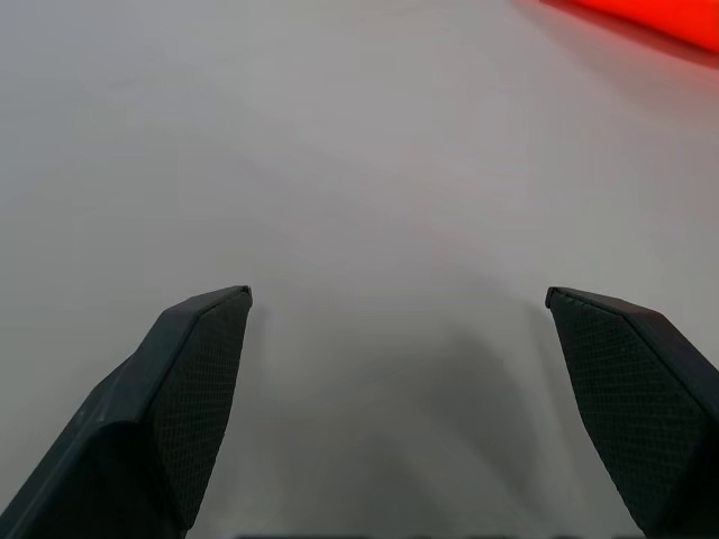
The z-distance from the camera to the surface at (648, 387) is 6.6 cm.
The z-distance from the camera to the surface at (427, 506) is 8.5 cm.
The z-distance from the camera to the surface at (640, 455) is 6.7 cm.
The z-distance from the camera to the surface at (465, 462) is 8.9 cm.
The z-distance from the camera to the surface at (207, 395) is 7.6 cm.
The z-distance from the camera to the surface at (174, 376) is 6.3 cm.
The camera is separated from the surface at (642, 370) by 6.8 cm.
